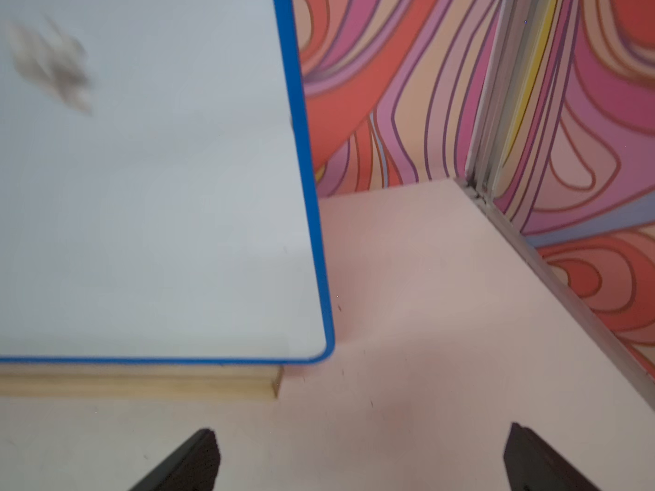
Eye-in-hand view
Query: Can you tell me the distance from the gripper's fingers to the blue-edged whiteboard seen at <129, 183>?
(a) 0.096 m
(b) 0.040 m
(c) 0.150 m
(d) 0.062 m
Result: (c) 0.150 m
